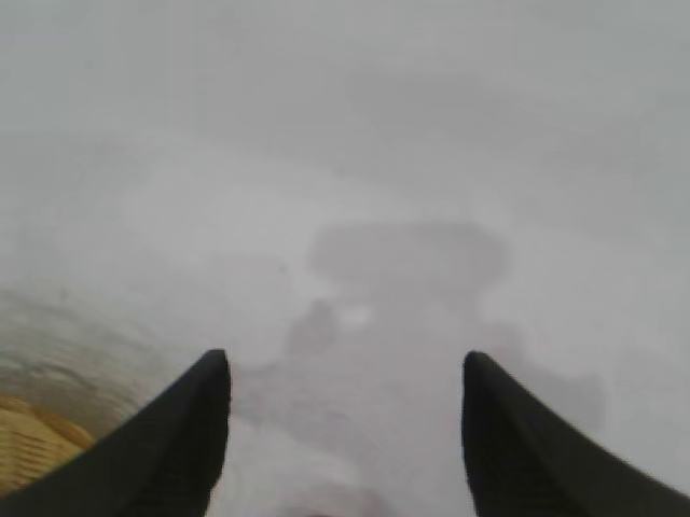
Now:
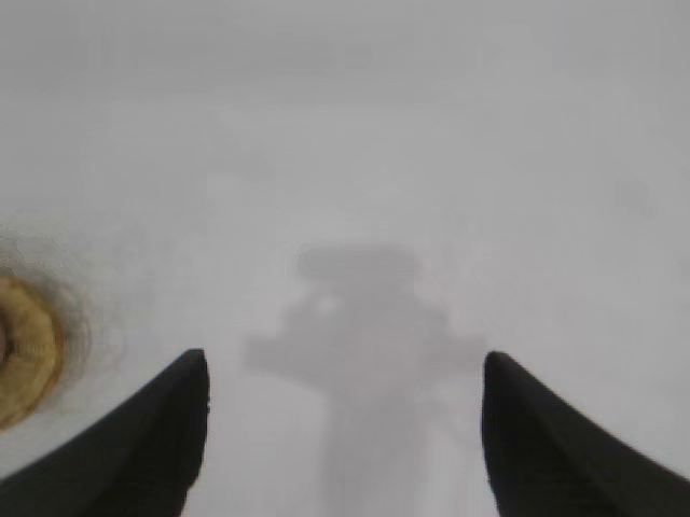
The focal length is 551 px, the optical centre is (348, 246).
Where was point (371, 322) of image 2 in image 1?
out of view
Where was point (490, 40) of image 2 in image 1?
out of view
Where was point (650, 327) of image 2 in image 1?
out of view
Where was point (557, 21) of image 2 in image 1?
out of view
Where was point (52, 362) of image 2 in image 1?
out of view
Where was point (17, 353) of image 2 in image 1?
out of view
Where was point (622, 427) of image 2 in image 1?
out of view
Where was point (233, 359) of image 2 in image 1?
out of view
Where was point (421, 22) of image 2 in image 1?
out of view
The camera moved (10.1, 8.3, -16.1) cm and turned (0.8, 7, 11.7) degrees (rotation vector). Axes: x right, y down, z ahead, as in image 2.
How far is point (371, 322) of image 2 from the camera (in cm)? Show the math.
Same point in image 1: out of view, so can't triangulate
Depth ~ 40.8 cm
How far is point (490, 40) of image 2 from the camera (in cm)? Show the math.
Same point in image 1: out of view, so can't triangulate
Depth ~ 43.7 cm
